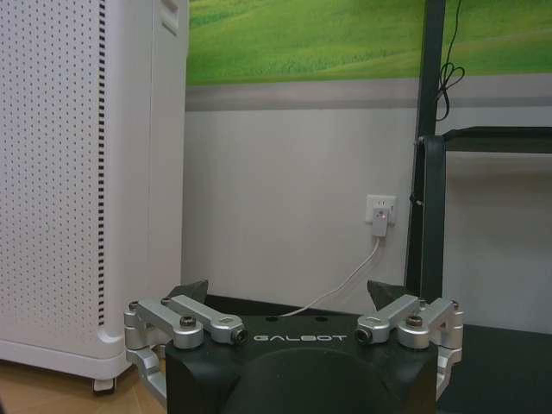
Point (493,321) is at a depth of 95.7 cm.
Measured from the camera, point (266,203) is 110.6 cm away.
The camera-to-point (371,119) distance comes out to 100.1 cm.
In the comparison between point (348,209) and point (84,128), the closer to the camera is point (84,128).
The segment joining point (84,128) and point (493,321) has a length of 114.4 cm.
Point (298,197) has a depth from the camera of 107.6 cm.
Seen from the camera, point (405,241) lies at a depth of 100.2 cm.
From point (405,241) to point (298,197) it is 34.9 cm.
